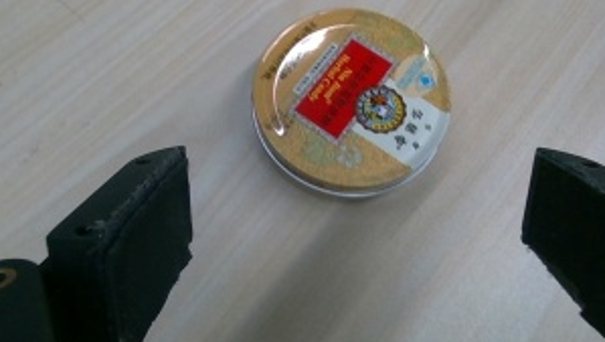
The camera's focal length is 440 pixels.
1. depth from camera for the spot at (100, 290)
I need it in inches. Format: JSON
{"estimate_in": 3}
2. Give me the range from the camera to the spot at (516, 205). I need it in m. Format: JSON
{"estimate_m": 0.17}
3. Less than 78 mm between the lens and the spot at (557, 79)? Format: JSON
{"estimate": false}
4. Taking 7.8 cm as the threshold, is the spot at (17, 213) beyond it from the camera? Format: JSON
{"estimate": true}
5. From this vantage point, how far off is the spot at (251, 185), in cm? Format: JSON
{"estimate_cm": 17}
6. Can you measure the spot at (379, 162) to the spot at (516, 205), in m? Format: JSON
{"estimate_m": 0.06}
